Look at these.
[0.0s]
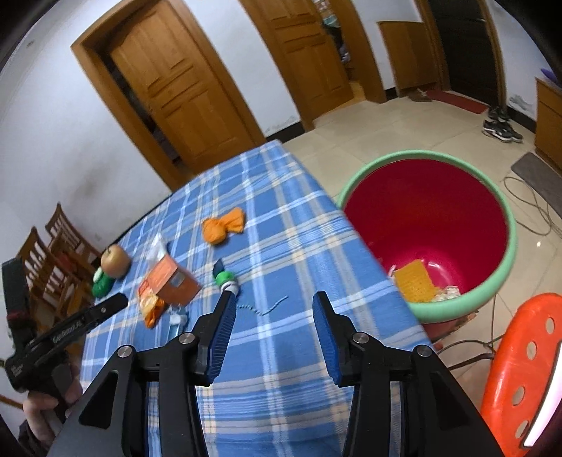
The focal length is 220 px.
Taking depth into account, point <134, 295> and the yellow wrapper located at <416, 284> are 51.7 centimeters apart.
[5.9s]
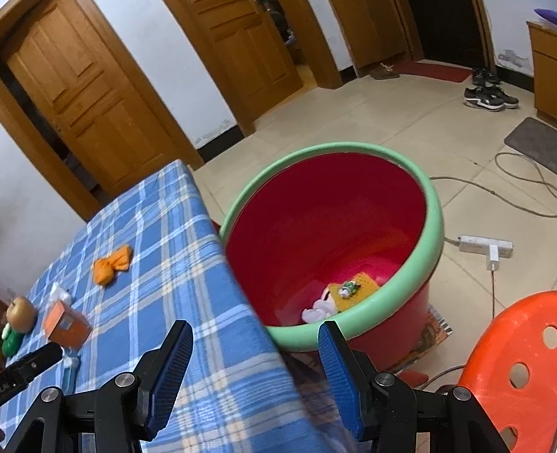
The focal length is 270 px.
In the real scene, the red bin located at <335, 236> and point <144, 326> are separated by 30.1 centimeters, point to point.
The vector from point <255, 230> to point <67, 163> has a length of 252.6 centimeters.
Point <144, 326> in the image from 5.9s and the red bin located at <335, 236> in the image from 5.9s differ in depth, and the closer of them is point <144, 326> in the image from 5.9s.
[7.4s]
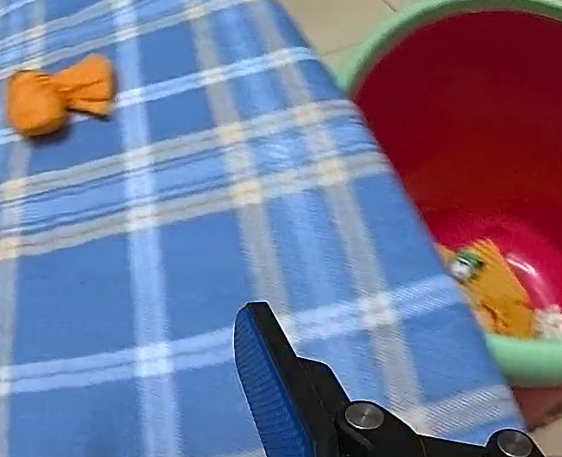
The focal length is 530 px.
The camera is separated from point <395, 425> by 8.4 centimeters.
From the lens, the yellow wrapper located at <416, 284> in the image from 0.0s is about 35.1 centimeters away.
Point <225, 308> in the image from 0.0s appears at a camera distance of 9.9 centimeters.
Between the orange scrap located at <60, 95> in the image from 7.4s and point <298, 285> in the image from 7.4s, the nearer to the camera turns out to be point <298, 285> in the image from 7.4s.
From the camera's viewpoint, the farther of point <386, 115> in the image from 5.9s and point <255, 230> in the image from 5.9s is point <386, 115> in the image from 5.9s.
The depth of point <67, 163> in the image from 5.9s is 191.4 centimeters.
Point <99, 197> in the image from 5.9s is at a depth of 215.8 centimeters.
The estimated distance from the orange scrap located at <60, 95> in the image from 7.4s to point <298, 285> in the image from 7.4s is 16.8 centimeters.
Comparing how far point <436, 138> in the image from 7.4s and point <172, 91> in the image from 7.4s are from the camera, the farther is point <436, 138> in the image from 7.4s.
